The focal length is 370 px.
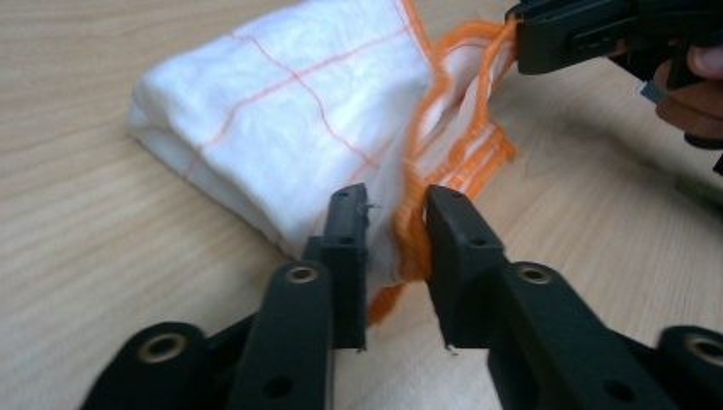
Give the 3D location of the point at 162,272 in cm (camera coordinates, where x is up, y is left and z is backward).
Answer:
(-2.1, 6.2, -11.5)

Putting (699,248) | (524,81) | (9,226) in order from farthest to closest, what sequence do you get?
1. (524,81)
2. (699,248)
3. (9,226)

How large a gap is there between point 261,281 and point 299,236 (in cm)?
2.5

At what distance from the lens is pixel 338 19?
6.36 inches

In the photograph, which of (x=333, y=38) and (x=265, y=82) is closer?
(x=265, y=82)

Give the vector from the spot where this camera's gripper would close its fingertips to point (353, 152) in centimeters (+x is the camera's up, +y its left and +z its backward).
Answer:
(2.6, 1.2, -1.8)

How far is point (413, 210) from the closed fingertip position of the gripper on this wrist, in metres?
0.02

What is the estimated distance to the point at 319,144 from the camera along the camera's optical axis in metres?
0.13

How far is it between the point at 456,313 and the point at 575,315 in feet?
0.08

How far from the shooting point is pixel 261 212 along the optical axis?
12.3 centimetres

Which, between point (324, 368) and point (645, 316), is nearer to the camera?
point (324, 368)

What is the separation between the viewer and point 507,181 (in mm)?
192

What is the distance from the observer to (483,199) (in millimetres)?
179

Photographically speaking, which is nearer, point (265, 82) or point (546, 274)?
point (546, 274)

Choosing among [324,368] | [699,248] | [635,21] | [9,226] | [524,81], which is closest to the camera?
[324,368]

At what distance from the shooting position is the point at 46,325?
3.86 inches

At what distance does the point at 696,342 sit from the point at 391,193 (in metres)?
0.07

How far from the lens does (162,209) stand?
0.417ft

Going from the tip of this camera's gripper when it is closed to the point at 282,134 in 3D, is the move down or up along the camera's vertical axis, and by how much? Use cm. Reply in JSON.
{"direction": "up", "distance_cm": 3.2}

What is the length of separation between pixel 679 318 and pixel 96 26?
0.995ft

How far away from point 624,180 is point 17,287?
288 millimetres

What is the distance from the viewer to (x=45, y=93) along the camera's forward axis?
14.2 cm

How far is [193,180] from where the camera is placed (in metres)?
0.14

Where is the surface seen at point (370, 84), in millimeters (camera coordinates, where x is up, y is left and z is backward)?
(51, -4, -156)

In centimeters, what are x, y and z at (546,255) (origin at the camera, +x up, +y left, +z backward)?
(-2.3, -8.5, -16.9)

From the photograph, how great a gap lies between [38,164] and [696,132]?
0.988ft

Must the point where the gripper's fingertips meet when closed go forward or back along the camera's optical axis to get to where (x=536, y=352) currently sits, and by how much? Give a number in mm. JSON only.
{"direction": "back", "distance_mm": 59}
